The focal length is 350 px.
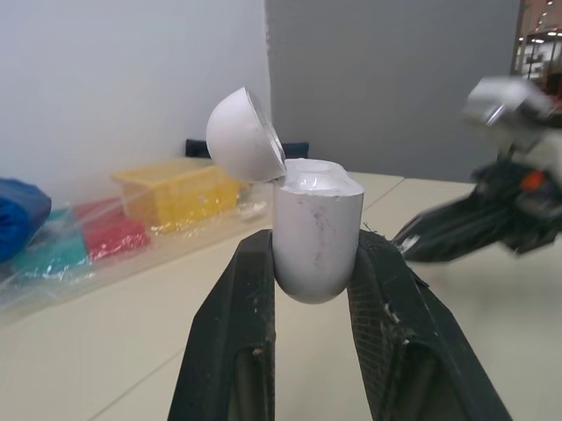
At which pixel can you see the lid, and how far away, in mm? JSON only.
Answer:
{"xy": [239, 136], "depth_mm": 73}

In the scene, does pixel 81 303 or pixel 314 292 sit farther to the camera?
pixel 81 303

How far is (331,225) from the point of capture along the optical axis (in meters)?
0.076

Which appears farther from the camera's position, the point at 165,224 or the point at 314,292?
the point at 165,224

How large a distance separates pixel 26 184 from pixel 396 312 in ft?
1.790

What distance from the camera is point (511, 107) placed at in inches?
6.88

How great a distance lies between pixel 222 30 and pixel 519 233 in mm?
757

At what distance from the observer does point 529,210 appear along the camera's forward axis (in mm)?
197

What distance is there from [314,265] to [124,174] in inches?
22.10

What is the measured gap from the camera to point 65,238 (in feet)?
1.273

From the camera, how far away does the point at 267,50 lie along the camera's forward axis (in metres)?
0.890

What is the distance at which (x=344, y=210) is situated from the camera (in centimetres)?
7.5

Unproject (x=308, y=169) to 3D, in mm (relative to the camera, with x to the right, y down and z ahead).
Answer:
(6, -10, 82)

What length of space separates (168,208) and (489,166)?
0.397 m

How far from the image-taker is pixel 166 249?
40.6 centimetres

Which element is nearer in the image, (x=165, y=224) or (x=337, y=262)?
(x=337, y=262)

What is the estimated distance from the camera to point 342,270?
0.262 ft

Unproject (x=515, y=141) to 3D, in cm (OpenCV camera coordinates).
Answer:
(12.8, -3.8, 18.6)

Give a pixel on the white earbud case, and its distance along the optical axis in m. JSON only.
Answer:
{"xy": [315, 237], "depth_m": 0.076}
